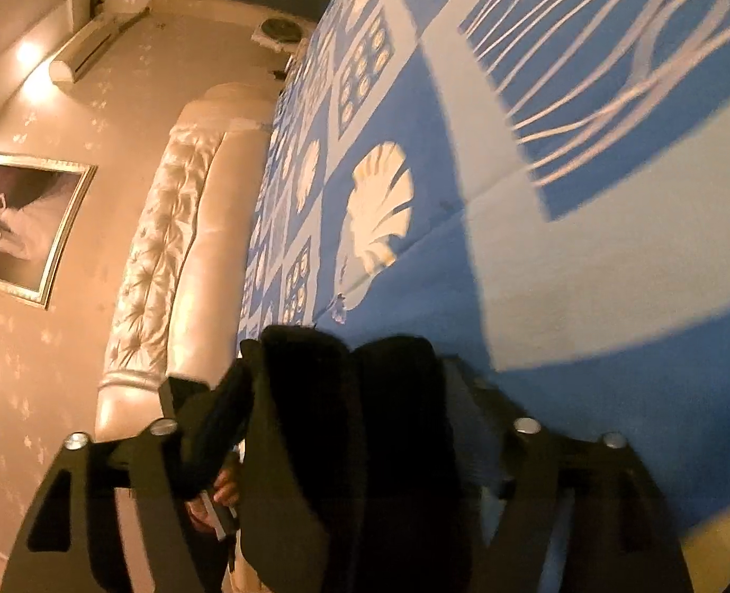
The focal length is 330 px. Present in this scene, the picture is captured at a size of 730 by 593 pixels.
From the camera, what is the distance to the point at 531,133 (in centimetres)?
10.7

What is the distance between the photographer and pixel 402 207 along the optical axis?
0.202m

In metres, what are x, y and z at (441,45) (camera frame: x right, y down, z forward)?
(0.056, -0.172, 0.173)

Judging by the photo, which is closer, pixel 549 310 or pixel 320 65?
pixel 549 310

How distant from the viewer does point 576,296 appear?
0.287 ft

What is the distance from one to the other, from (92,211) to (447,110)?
1.928 metres

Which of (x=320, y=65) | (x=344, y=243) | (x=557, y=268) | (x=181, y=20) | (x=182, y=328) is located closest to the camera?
(x=557, y=268)

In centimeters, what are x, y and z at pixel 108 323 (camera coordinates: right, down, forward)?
(-122.6, 15.1, 121.4)

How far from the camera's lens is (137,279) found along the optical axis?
1.124 m

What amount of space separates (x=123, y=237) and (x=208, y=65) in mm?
1447

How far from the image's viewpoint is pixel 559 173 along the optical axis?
96 millimetres

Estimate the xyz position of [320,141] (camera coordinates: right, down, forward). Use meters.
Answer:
(-0.068, -0.244, 0.471)

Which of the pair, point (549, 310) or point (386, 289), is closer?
point (549, 310)

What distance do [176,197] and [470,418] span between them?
154.8cm

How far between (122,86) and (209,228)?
164.0 centimetres

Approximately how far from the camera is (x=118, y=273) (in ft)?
4.220

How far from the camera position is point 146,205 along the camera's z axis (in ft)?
4.136

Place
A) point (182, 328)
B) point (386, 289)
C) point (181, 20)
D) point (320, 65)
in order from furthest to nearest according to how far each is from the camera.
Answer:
point (181, 20) > point (182, 328) > point (320, 65) > point (386, 289)

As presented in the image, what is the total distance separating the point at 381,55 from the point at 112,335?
140.9 cm

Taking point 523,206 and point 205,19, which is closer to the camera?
point 523,206

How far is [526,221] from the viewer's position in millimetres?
109

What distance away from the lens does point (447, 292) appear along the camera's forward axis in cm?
15.0

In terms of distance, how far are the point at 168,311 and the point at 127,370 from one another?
29.9 cm
